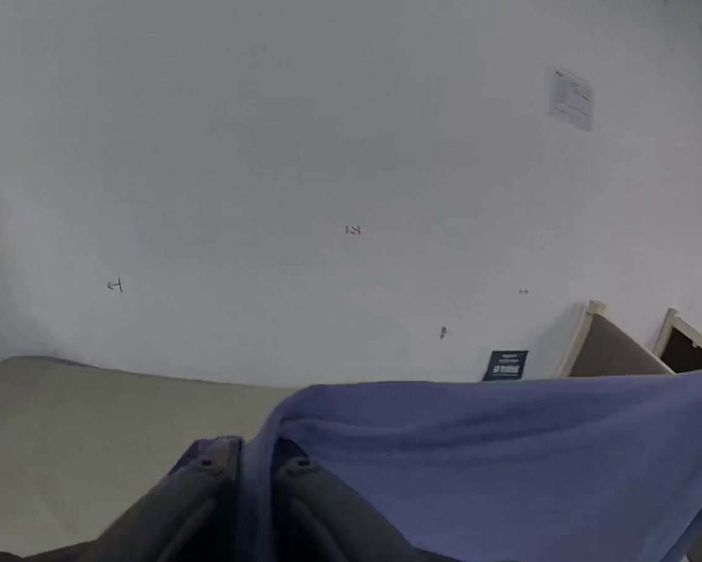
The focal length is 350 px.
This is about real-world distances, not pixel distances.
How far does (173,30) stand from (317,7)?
35.2 centimetres

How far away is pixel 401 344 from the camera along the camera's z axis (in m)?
1.067

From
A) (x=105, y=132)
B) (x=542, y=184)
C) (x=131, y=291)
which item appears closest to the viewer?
(x=105, y=132)

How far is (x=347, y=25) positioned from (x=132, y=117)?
0.577m

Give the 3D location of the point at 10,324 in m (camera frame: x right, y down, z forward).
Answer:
(-1.095, 0.137, 0.767)

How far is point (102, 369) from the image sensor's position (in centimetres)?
85.5

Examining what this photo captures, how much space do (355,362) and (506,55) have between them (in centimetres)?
100.4

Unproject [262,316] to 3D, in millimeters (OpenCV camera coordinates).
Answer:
(-240, 98, 940)

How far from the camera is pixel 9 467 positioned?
1.400 ft

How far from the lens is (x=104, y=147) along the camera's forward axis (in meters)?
0.691

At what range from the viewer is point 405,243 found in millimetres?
955

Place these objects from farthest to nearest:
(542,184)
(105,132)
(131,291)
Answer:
(542,184), (131,291), (105,132)

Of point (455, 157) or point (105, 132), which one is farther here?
point (455, 157)

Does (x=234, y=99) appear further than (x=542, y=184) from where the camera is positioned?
No

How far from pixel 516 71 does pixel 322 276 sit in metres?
0.821

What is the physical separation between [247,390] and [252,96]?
0.786 meters

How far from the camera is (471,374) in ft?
3.856

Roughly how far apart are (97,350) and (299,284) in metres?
0.664

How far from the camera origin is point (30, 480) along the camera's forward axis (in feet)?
1.417

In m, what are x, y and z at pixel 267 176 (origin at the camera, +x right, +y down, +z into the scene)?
(-0.195, -0.257, 0.817)

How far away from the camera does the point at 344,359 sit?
1.042m

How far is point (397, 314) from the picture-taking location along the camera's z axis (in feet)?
3.364

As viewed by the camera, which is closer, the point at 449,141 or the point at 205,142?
the point at 205,142
